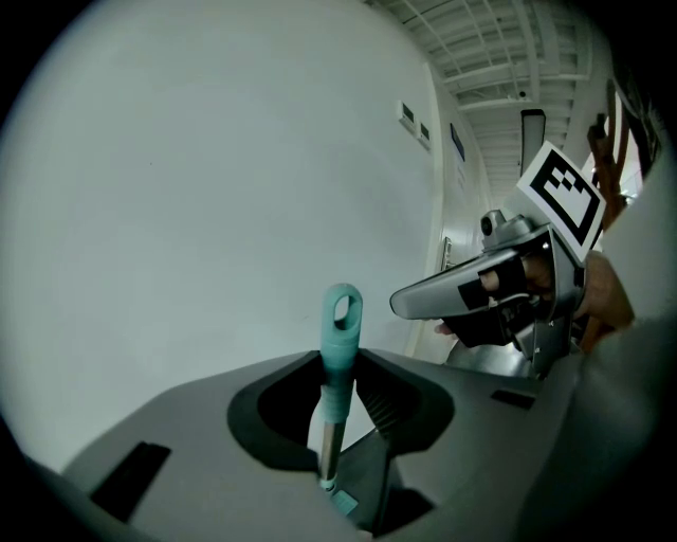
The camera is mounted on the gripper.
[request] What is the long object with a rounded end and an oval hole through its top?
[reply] A handle
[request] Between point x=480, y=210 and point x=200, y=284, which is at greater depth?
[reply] That's point x=480, y=210.
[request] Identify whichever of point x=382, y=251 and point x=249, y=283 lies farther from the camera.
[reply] Point x=382, y=251, by depth.
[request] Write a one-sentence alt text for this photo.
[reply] A fisheye view shows a gripper holding a teal and metallic handle beside a plain pale wall, with another hand-held gripper on the right.
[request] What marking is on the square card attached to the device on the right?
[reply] It has a black and white pattern of blocky shapes, like a fiducial marker.
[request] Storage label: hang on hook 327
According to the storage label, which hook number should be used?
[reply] Hook 327
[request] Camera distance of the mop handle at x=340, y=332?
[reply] Looks like 0.088 meters.
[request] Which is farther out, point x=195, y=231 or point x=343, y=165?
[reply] Point x=343, y=165 lies farther out.
